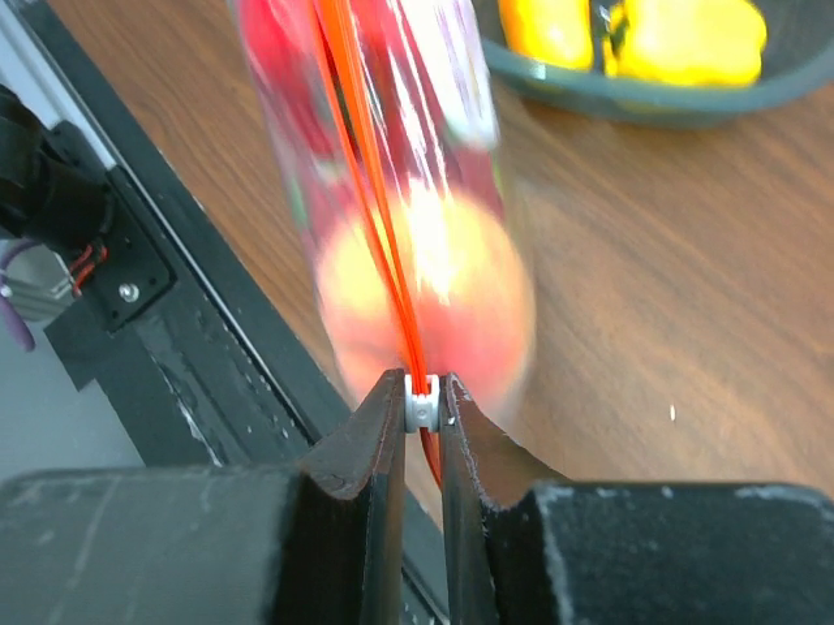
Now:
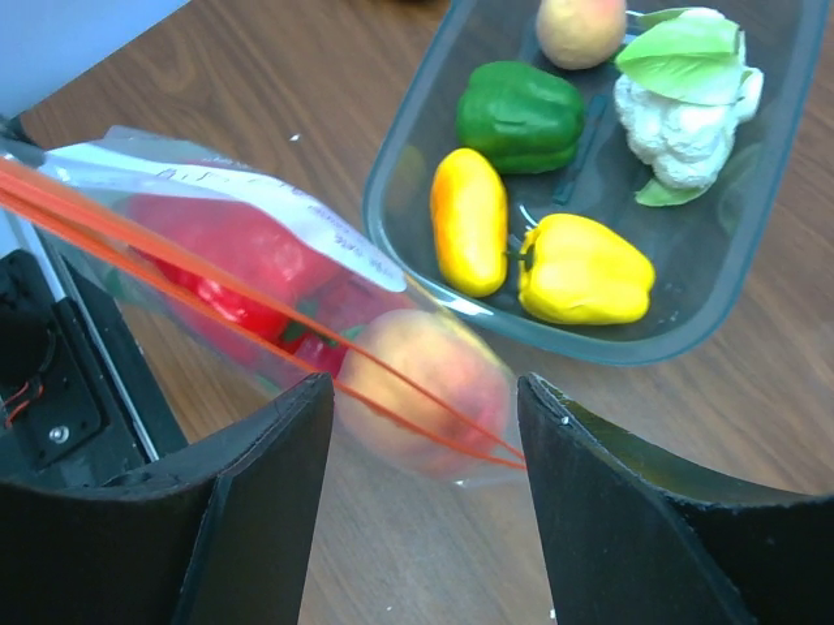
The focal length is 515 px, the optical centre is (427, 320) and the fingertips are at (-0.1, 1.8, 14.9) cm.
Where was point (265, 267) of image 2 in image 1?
out of view
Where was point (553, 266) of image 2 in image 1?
[653, 23]
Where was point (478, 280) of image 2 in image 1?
[564, 60]
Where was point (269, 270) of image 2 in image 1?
out of view
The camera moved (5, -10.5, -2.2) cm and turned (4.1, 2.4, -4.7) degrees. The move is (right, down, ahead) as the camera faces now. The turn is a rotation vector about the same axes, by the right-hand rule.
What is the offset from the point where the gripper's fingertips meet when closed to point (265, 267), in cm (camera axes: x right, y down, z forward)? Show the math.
In image 1: out of view, so can't triangulate
Depth ≈ 16.8 cm
Right of the camera = (x - centre x) * depth / focal length = (265 - 427) * 16.8 / 515 = -5.3 cm
Down from the camera = (y - centre y) * depth / focal length = (267 - 320) * 16.8 / 515 = -1.7 cm
From the fingertips = (right, down, depth) - fingertips = (-5.3, -1.7, 16.8) - (-0.1, 1.8, 14.9) = (-5.2, -3.5, 1.9) cm
Between the fingers? no
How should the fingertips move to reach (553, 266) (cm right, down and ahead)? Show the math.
In image 1: (653, 23)
Lens distortion: small
With the camera's turn undone = (653, 23) rotated by (-4.1, -2.4, 4.7) degrees = (641, 92)
Parallax in y = 92 - 266 = -174 px
Pixels from centre = 92 - 320 = -228 px
Depth = (focal length * move down - pixels from centre * move ahead) / parallax = (515 * (-10.5) - (-228) * (-2.2)) / (-174) = (-5407.5 - 501.6) / (-174) = -5909.1 / (-174) = 34.0 cm
Right of the camera = (x - centre x) * depth / focal length = (553 - 427) * 34.0 / 515 = 8.3 cm
Down from the camera = (y - centre y) * depth / focal length = (266 - 320) * 34.0 / 515 = -3.6 cm
From the fingertips = (right, down, depth) - fingertips = (8.3, -3.6, 34.0) - (-0.1, 1.8, 14.9) = (8.4, -5.4, 19.1) cm
Between the fingers? no
